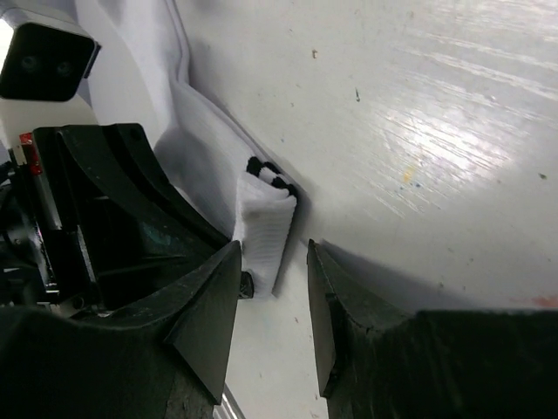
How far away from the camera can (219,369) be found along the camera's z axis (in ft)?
0.350

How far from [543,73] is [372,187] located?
2.19 inches

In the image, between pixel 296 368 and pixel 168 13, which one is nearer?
pixel 296 368

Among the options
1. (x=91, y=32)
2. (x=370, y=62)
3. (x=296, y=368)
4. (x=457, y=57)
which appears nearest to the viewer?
(x=457, y=57)

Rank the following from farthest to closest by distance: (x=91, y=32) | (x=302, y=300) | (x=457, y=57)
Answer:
(x=91, y=32)
(x=302, y=300)
(x=457, y=57)

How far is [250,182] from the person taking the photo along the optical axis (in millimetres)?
153

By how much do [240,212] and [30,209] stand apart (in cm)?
10.8

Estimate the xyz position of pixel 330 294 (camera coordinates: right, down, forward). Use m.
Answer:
(0.011, 0.023, 0.089)

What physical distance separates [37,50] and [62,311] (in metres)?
0.128

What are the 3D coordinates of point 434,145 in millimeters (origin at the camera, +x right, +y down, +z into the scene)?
(41, -17, 95)

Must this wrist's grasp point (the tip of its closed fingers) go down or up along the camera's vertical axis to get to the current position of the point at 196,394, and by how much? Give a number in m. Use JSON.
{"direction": "down", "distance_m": 0.027}

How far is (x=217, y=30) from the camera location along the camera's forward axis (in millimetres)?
175

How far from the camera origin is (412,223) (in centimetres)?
10.7

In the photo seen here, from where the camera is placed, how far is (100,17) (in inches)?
14.26

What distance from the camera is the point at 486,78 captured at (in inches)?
3.18

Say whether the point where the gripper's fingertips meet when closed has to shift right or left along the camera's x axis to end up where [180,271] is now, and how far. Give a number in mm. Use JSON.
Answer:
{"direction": "left", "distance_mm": 51}

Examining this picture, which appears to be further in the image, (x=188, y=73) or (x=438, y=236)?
(x=188, y=73)

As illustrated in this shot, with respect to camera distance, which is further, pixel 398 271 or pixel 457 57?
pixel 398 271

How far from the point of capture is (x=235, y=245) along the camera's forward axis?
140mm

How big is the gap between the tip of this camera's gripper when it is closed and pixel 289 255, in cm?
2.2

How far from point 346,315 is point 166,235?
127 mm

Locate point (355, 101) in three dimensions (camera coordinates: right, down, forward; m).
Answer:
(0.023, -0.035, 0.114)

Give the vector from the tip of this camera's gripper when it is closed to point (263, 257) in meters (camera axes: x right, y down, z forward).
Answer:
(-0.005, 0.005, 0.015)

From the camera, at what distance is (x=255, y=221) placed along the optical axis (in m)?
0.148

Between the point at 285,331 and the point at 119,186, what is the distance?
0.384 ft

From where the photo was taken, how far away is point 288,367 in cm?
19.7

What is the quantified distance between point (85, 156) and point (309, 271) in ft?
0.400
